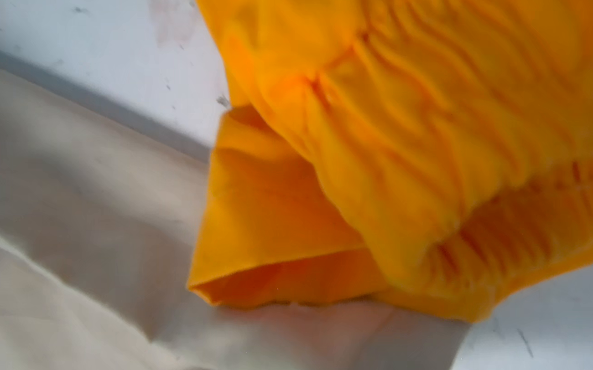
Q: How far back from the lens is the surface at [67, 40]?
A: 14.3 cm
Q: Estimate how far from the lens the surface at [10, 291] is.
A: 14.7 cm
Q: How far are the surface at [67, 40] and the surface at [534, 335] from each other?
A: 20.6 cm
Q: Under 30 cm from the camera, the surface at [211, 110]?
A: Yes
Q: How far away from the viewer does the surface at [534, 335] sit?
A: 8.9 cm
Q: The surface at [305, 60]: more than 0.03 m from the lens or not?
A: Yes
